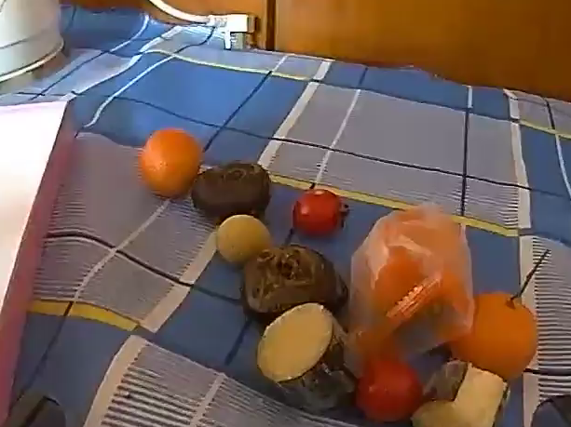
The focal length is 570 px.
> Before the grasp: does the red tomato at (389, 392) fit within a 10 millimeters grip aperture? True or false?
false
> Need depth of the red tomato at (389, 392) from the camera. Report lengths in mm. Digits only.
216
